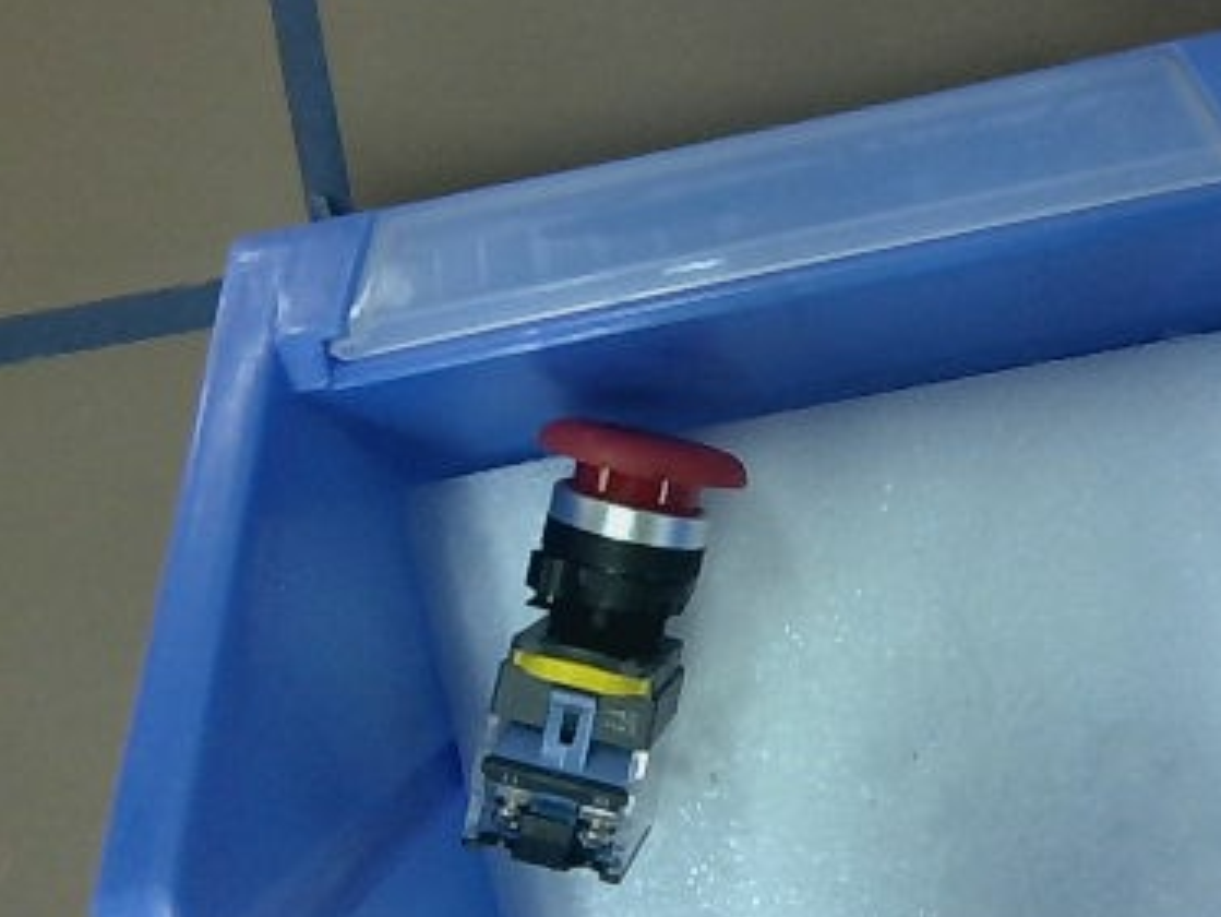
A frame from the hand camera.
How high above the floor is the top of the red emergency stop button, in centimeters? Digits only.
5.5
